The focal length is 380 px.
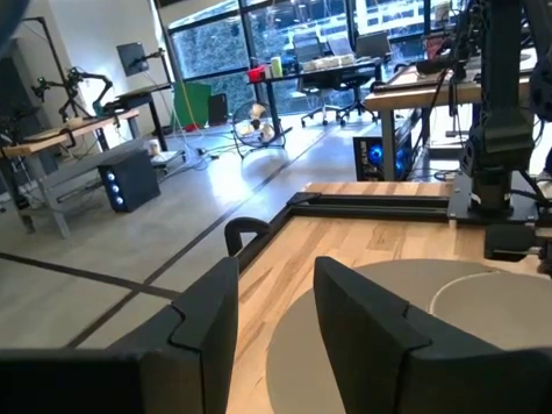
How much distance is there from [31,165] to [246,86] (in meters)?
2.88

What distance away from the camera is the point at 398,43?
418.2 cm

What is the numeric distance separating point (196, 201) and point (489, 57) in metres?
3.13

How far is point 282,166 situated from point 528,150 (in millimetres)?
3398

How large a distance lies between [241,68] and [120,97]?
5.663 feet

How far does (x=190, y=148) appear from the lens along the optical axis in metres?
4.98

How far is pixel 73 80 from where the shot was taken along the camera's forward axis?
338.4 cm

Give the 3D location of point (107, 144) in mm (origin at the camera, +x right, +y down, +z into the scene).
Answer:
(-1763, -650, 3791)

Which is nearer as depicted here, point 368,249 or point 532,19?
point 532,19

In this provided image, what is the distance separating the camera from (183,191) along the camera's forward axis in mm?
3860

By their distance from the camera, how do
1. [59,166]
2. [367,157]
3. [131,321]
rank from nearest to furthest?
[131,321], [367,157], [59,166]

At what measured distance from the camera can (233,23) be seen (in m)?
4.77

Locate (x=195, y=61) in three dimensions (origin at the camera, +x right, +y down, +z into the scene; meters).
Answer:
(-1.109, -2.003, 5.097)

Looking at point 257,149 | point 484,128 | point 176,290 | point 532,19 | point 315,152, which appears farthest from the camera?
point 257,149

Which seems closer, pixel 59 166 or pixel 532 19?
pixel 532 19

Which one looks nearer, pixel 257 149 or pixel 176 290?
pixel 176 290

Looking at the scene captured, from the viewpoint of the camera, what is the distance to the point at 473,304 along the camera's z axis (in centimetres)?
41.1

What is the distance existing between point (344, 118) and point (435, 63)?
288.5 centimetres

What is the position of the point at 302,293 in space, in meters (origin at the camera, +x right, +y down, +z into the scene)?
(0.039, 0.132, 0.579)

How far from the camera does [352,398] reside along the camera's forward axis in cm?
8.1

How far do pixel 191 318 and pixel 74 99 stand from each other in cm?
402.5

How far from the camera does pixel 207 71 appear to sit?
16.705 ft

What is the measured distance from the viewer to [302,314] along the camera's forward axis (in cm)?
53.1
